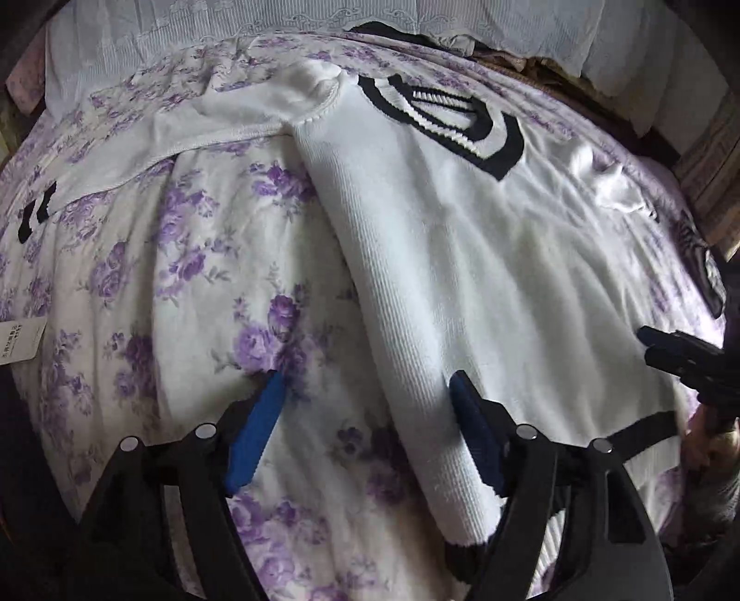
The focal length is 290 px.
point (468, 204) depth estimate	191 mm.
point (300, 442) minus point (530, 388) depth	-24 mm.
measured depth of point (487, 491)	93 mm.
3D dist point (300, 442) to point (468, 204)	187 mm.
